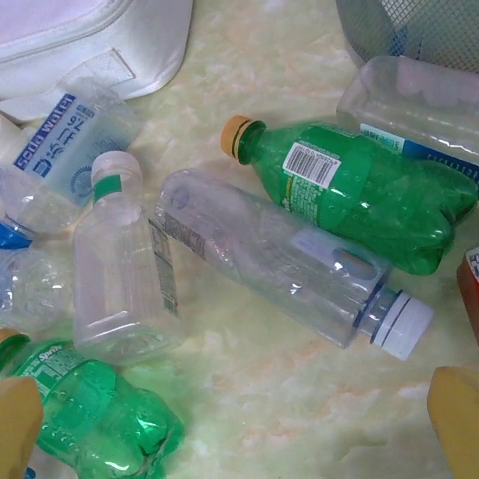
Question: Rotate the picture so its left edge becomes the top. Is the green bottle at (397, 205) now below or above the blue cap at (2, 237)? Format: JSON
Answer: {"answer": "below"}

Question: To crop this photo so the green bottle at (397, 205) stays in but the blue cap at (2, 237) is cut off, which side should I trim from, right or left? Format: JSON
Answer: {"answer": "left"}

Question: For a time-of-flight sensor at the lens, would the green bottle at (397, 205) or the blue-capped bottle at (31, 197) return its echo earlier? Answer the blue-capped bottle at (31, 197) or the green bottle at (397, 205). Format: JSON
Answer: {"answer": "the green bottle"}

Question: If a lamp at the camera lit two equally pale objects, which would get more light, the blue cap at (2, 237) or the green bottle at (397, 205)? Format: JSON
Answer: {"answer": "the green bottle"}

